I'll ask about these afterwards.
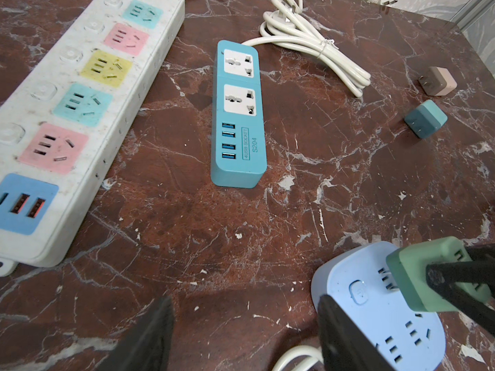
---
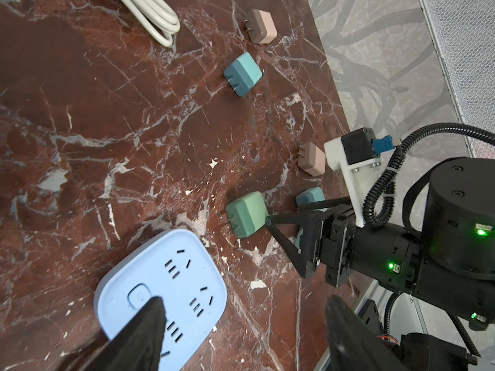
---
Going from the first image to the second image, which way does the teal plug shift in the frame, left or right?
left
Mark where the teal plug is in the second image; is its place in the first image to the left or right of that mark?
right
